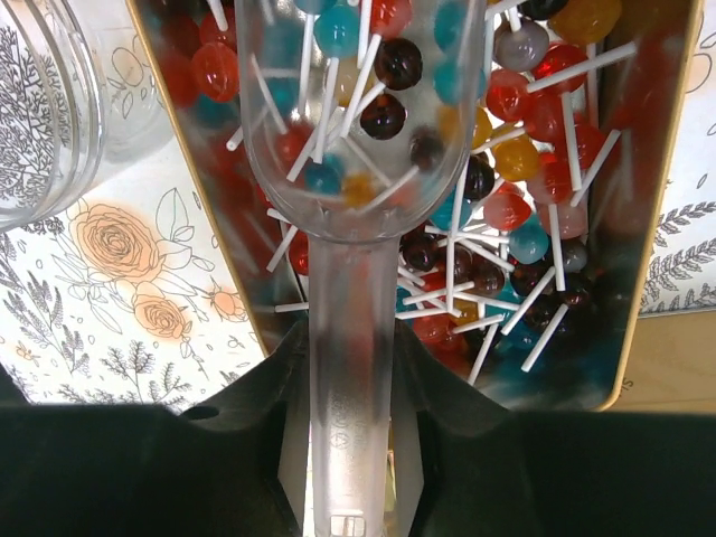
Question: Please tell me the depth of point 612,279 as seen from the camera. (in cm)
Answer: roughly 14.0 centimeters

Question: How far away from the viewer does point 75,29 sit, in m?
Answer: roughly 0.147 meters

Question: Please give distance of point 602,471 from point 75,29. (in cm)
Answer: roughly 18.9 centimeters

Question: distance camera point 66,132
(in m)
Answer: roughly 0.168 meters

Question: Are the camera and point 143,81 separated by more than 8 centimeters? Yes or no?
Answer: yes

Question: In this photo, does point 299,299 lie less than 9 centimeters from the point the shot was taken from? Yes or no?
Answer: no

